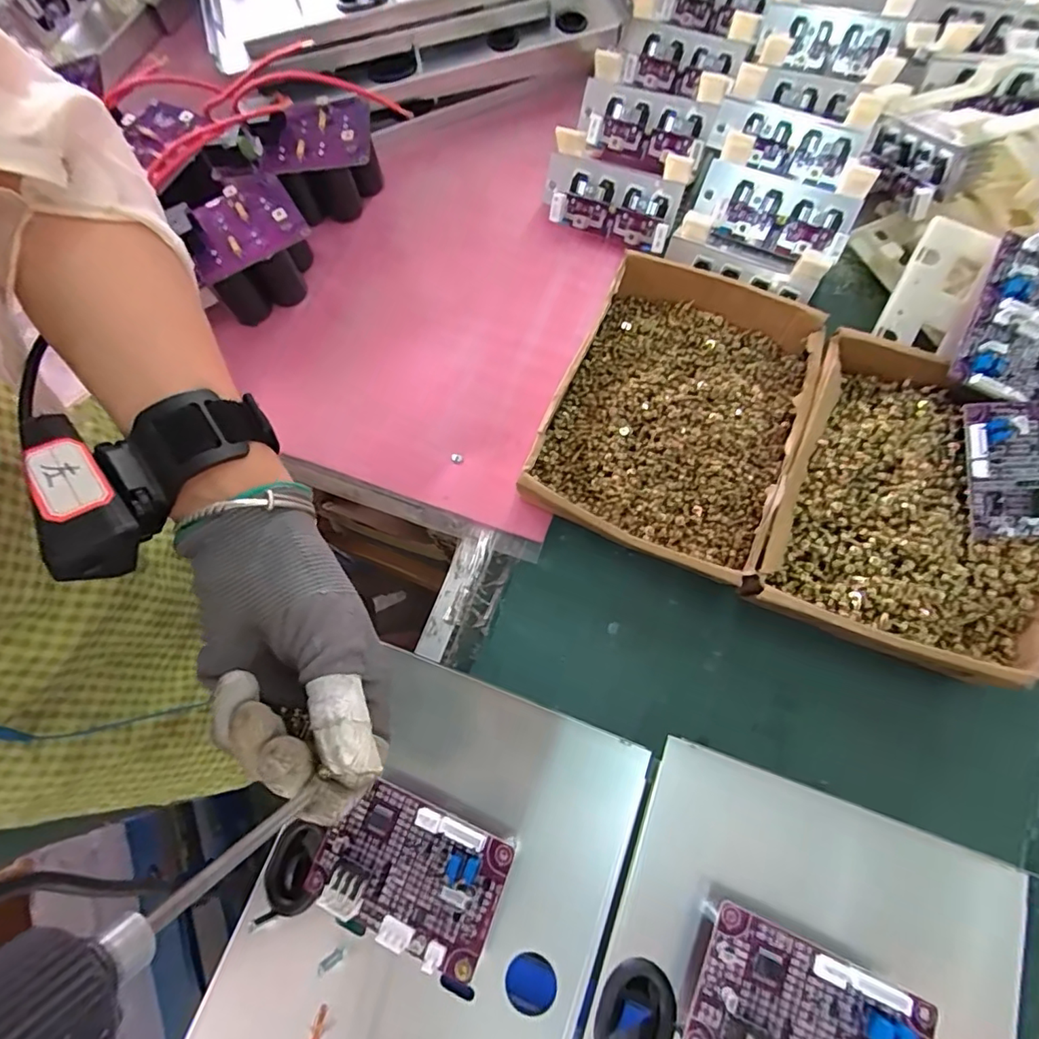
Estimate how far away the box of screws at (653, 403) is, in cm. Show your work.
Endpoints: (735, 281), (632, 549)
Real size ≈ 22.3 cm
Size in the image = √((735 - 632)² + (549 - 281)²) = 287 px
Focal length ≈ 540 px
Depth = focal length · real size / size in the image = 540 · 22.3 / 287 = 42.0 cm
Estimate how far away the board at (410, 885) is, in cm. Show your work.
Endpoints: (323, 837), (492, 921)
Real size ≈ 9.1 cm
Size in the image = √((492 - 323)² + (921 - 837)²) = 189 px
Depth = focal length · real size / size in the image = 540 · 9.1 / 189 = 26.0 cm
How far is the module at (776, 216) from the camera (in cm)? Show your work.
Endpoints: (697, 194), (848, 237)
Real size ≈ 13.0 cm
Size in the image = √((848 - 697)² + (237 - 194)²) = 157 px
Depth = focal length · real size / size in the image = 540 · 13.0 / 157 = 44.7 cm
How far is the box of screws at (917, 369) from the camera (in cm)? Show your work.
Endpoints: (761, 546), (1038, 639)
Real size ≈ 21.5 cm
Size in the image = √((1038 - 761)² + (639 - 546)²) = 292 px
Depth = focal length · real size / size in the image = 540 · 21.5 / 292 = 39.8 cm
